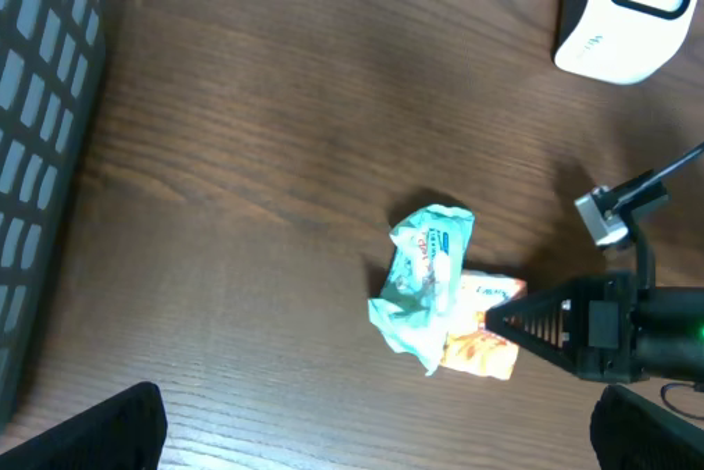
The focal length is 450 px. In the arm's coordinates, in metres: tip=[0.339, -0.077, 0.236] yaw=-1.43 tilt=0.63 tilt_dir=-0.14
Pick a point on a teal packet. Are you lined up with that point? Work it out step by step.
Teal packet: pixel (410, 310)
Spot straight below the gripper: (307, 344)
Error right in the picture ≈ 0.068 m
Error up in the picture ≈ 0.026 m
Picture right, in the arm's axes = (cos(yaw), sin(yaw)) = (cos(-1.43), sin(-1.43)) = (0.140, -0.990)
Picture up, in the arm's axes = (-sin(yaw), cos(yaw)) = (0.990, 0.140)
Move = error right × picture right + error up × picture up = 0.068 × (0.140, -0.990) + 0.026 × (0.990, 0.140) = (0.035, -0.064) m
Target = tip + move = (0.339, -0.077) + (0.035, -0.064) = (0.374, -0.141) m
Length of the move = √(0.035² + (-0.064)²) = 0.073 m
Lined up (within 0.02 m)? 0.073 ≥ 0.02, so no
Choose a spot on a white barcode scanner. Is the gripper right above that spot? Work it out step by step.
White barcode scanner: pixel (619, 35)
Spot straight below the gripper: (307, 344)
Error right in the picture ≈ 0.234 m
Error up in the picture ≈ 0.243 m
Picture right, in the arm's axes = (cos(yaw), sin(yaw)) = (cos(-1.43), sin(-1.43)) = (0.140, -0.990)
Picture up, in the arm's axes = (-sin(yaw), cos(yaw)) = (0.990, 0.140)
Move = error right × picture right + error up × picture up = 0.234 × (0.140, -0.990) + 0.243 × (0.990, 0.140) = (0.273, -0.198) m
Target = tip + move = (0.339, -0.077) + (0.273, -0.198) = (0.612, -0.275) m
Length of the move = √(0.273² + (-0.198)²) = 0.337 m
Lined up (within 0.02 m)? 0.337 ≥ 0.02, so no
